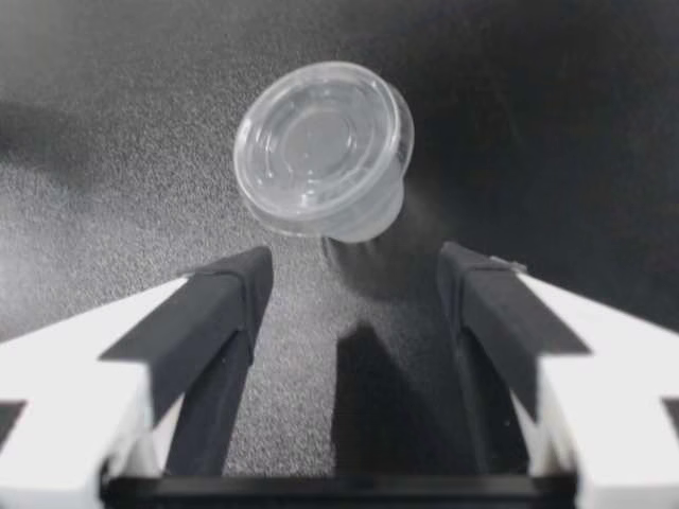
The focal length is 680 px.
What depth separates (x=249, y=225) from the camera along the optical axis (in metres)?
0.200

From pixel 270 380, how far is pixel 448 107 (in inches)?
3.57

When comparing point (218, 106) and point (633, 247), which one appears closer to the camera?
point (633, 247)

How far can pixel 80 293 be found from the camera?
0.214 metres

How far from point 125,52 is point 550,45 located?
0.151 m

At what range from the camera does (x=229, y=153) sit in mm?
213

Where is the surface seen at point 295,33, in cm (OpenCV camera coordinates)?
(-1.3, -7.6, 22.2)

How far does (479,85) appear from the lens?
0.190 metres

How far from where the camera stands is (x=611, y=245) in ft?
0.526

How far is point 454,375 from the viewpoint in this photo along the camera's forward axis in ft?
0.530

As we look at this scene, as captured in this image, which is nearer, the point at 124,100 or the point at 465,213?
the point at 465,213

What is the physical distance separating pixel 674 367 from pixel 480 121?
12.8 cm

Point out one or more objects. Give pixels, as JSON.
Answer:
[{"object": "cup", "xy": [319, 148]}]

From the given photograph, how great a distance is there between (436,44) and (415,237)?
0.205ft

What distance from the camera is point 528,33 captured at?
19.1 centimetres

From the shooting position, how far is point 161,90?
234 millimetres

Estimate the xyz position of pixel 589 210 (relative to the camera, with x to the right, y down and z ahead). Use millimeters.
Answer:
(62, -13, 166)
